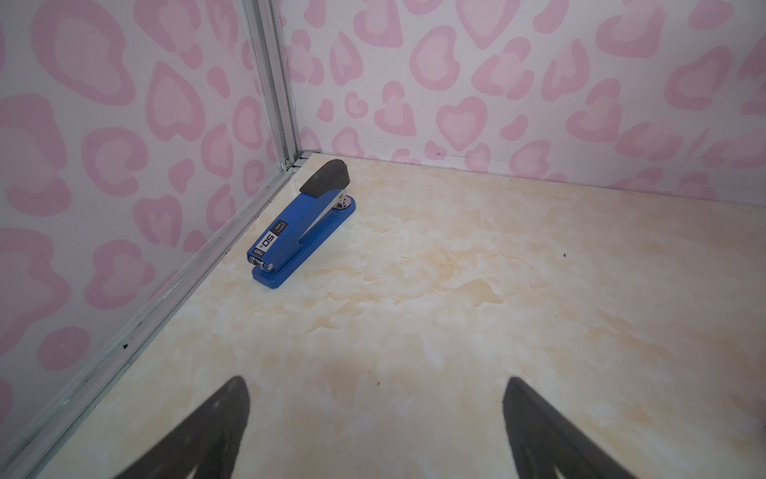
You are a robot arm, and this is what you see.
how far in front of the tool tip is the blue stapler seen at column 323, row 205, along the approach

215 millimetres

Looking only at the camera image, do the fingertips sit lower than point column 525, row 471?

no

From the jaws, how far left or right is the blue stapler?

50 millimetres left

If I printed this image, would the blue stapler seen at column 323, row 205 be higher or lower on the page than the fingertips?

higher

